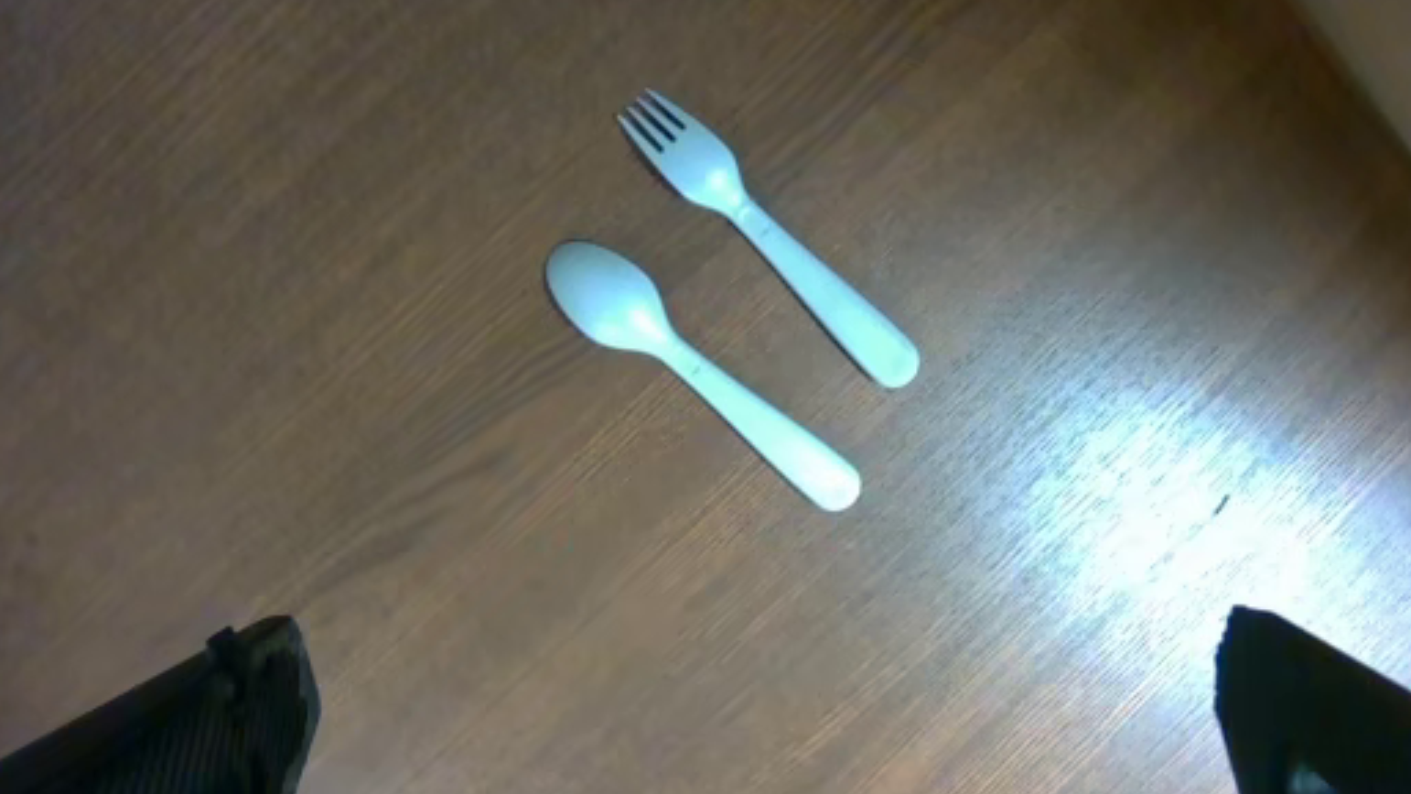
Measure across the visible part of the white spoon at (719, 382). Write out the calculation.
Physical size: about 16.0 cm
Opposite edges: (550, 255), (860, 488)
Size in the image = sqrt((860 - 550)^2 + (488 - 255)^2) = 388 px
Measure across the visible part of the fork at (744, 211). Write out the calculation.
Physical size: about 15.8 cm
Opposite edges: (636, 103), (909, 377)
Size in the image = sqrt((909 - 636)^2 + (377 - 103)^2) = 387 px
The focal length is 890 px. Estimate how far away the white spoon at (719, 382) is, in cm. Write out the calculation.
Depth = focal length * physical size / size in the image = 890 * 16.0 / 388 = 36.7 cm
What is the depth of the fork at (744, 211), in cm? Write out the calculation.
Depth = focal length * physical size / size in the image = 890 * 15.8 / 387 = 36.3 cm
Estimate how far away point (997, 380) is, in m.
0.384
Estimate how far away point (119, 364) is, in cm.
34.3
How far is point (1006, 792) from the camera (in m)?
0.404
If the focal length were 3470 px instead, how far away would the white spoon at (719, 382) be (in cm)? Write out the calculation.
Depth = focal length * physical size / size in the image = 3470 * 16.0 / 388 = 143.1 cm
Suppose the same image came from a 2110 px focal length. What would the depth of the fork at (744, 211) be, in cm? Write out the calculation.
Depth = focal length * physical size / size in the image = 2110 * 15.8 / 387 = 86.1 cm
